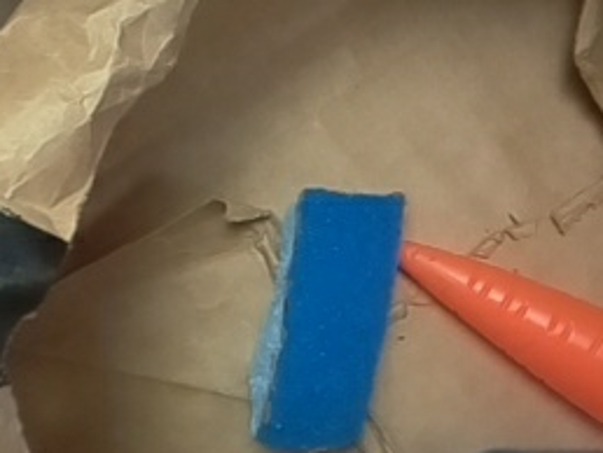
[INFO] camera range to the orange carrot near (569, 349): 21.6 cm
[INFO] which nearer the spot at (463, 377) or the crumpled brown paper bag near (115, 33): the crumpled brown paper bag near (115, 33)
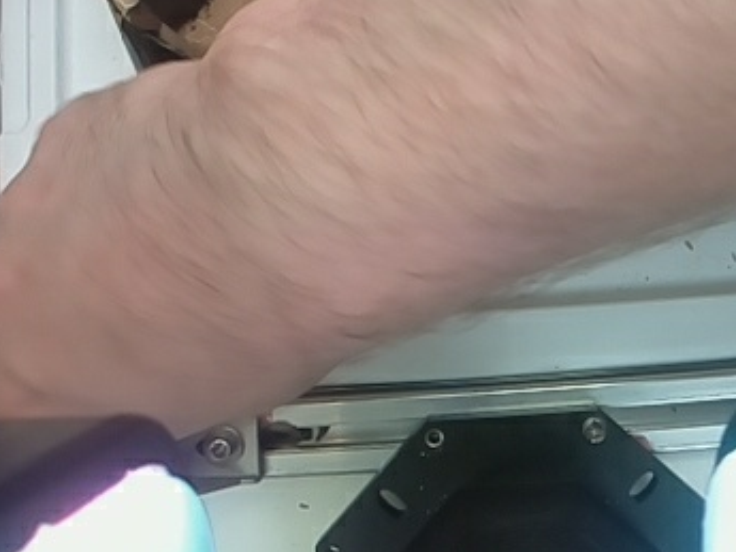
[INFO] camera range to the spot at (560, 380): 27.9 cm
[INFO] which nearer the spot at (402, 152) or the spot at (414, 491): the spot at (402, 152)
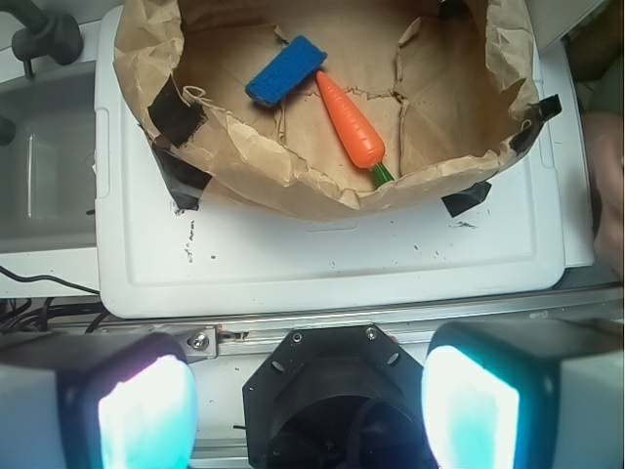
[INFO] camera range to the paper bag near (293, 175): 16.8 cm
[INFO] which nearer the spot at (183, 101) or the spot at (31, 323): the spot at (183, 101)
